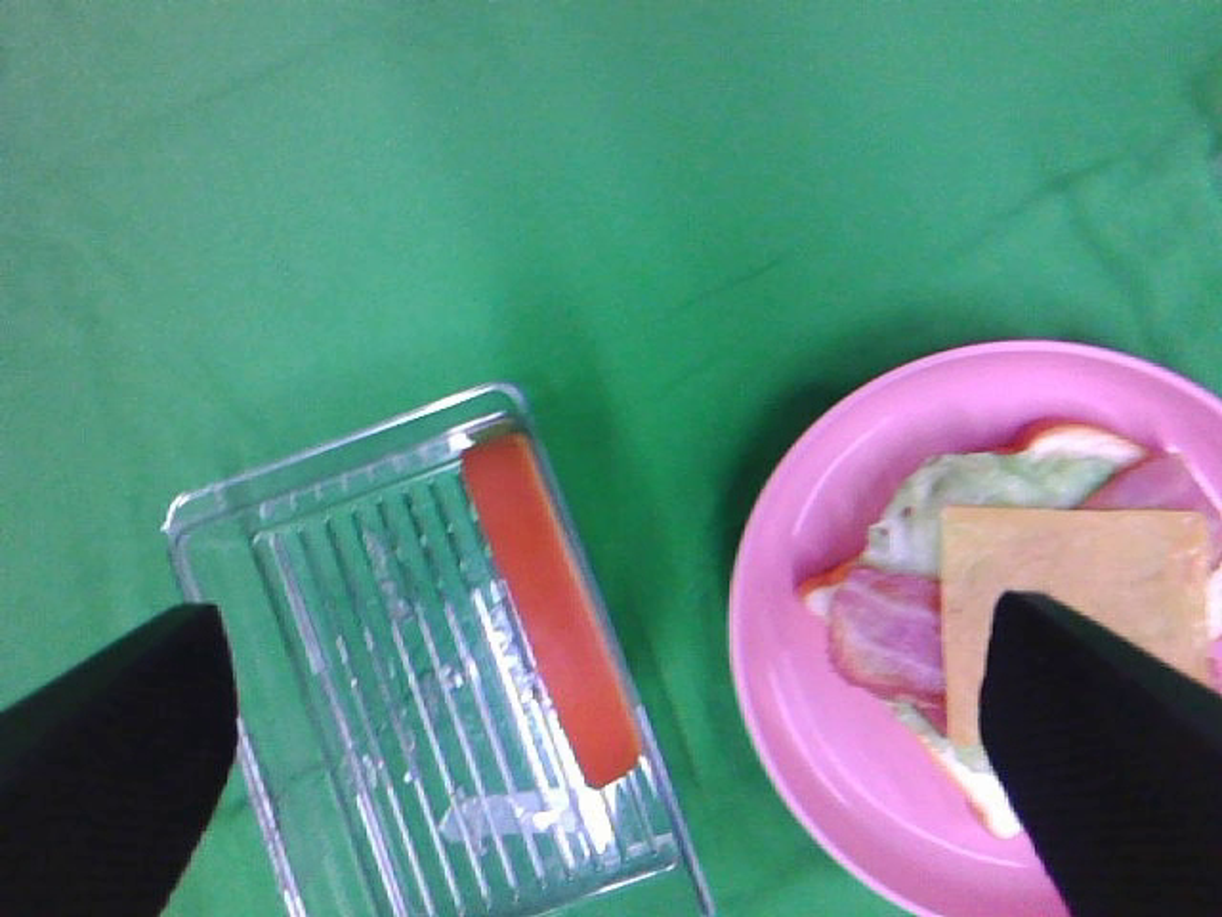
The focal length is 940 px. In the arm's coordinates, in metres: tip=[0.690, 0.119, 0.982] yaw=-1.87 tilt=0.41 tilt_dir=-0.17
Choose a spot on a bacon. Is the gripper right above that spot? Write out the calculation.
Bacon: at (884, 621)
Spot straight below the gripper: (628, 527)
Offset right in the picture ≈ 0.089 m
Offset up in the picture ≈ -0.028 m
Picture right, in the arm's axes = (cos(yaw), sin(yaw)) = (cos(-1.87), sin(-1.87)) = (-0.295, -0.956)
Picture up, in the arm's axes = (-sin(yaw), cos(yaw)) = (0.956, -0.295)
Move = offset right × picture right + offset up × picture up = 0.089 × (-0.295, -0.956) + (-0.028) × (0.956, -0.295) = (-0.053, -0.077) m
Goal = tip + move = (0.690, 0.119) + (-0.053, -0.077) = (0.637, 0.042) m
Distance to move = √((-0.053)² + (-0.077)²) = 0.093 m
Lined up (within 0.02 m)? 0.093 ≥ 0.02, so no
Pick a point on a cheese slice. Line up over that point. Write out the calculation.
Cheese slice: at (1131, 568)
Spot straight below the gripper: (628, 527)
Offset right in the picture ≈ 0.171 m
Offset up in the picture ≈ -0.007 m
Picture right, in the arm's axes = (cos(yaw), sin(yaw)) = (cos(-1.87), sin(-1.87)) = (-0.295, -0.956)
Picture up, in the arm's axes = (-sin(yaw), cos(yaw)) = (0.956, -0.295)
Move = offset right × picture right + offset up × picture up = 0.171 × (-0.295, -0.956) + (-0.007) × (0.956, -0.295) = (-0.057, -0.161) m
Goal = tip + move = (0.690, 0.119) + (-0.057, -0.161) = (0.633, -0.042) m
Distance to move = √((-0.057)² + (-0.161)²) = 0.171 m
Lined up before moving (within 0.02 m)? 0.171 ≥ 0.02, so no
